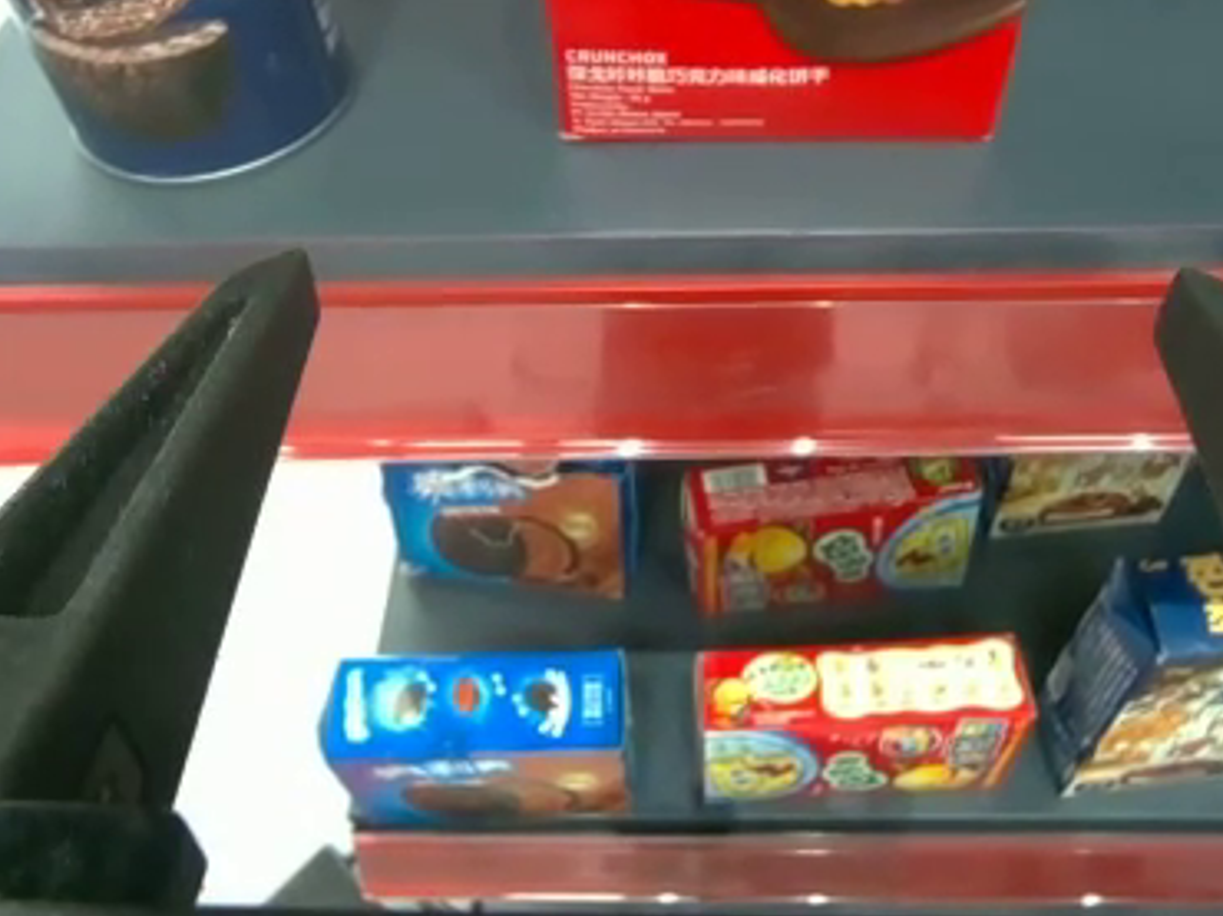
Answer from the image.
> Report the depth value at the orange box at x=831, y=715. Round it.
50 cm
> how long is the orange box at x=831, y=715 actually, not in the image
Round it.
15 cm
